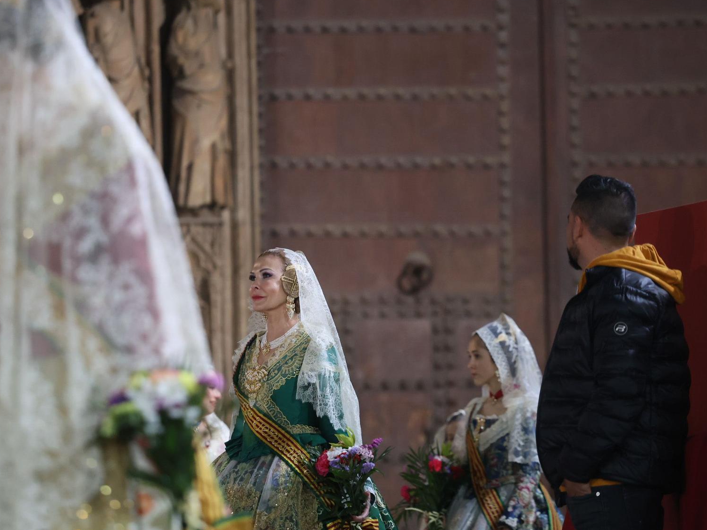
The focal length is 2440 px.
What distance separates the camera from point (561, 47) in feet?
55.2

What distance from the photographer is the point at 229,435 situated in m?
11.2

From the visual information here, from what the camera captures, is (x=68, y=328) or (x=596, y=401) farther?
(x=596, y=401)

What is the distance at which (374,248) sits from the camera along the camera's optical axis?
1649cm

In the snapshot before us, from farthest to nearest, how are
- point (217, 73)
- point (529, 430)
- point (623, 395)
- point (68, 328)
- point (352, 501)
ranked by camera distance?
point (217, 73) > point (529, 430) > point (352, 501) > point (623, 395) > point (68, 328)

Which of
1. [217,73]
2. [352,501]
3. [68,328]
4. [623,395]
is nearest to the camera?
[68,328]

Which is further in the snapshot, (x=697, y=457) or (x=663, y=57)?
(x=663, y=57)

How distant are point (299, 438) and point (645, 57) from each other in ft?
27.1

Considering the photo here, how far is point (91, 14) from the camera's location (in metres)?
15.2

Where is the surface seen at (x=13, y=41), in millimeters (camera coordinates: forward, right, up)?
(4919, -687, 451)

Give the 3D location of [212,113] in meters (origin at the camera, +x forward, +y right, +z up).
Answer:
(15.57, -0.90, 0.97)

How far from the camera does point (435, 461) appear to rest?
35.8 feet

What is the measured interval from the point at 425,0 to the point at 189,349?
12.0 meters

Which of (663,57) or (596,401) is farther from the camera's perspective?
(663,57)

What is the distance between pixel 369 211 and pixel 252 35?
144cm

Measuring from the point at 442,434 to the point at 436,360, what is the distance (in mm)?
3735

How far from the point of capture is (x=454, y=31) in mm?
16811

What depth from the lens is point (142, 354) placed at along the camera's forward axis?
4.83 m

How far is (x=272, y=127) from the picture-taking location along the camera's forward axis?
54.5 ft

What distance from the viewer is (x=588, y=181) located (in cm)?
759

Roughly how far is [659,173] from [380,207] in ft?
6.35

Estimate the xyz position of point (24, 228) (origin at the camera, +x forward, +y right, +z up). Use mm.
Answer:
(4804, -649, 72)

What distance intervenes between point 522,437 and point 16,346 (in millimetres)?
6079
